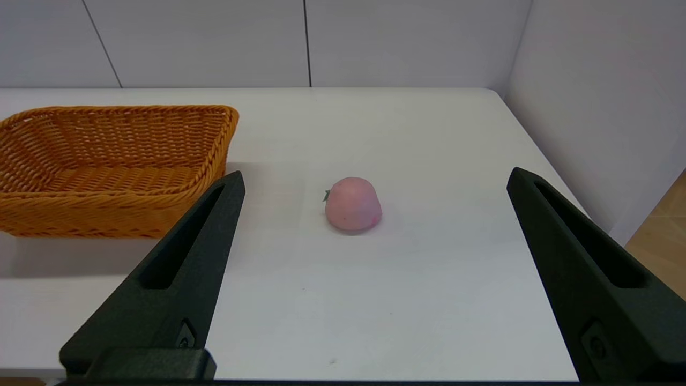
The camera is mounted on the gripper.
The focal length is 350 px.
the peach seen at x=353, y=203 width (real) - 0.06 meters
camera depth of the basket seen at x=113, y=161 - 0.48 meters
the peach seen at x=353, y=203 depth from viewpoint - 0.35 meters
